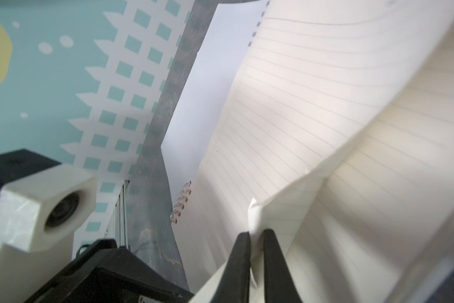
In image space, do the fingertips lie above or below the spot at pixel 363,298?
The fingertips appear above the spot at pixel 363,298 in the shot.
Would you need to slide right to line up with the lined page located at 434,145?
Yep
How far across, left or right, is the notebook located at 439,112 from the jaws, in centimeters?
Around 8 cm right.
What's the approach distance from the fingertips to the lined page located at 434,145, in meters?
About 0.01 m along the axis.
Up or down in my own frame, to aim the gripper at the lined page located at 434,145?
It's up in the gripper's frame.
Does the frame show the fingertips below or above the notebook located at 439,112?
The fingertips appear below the notebook located at 439,112 in the frame.
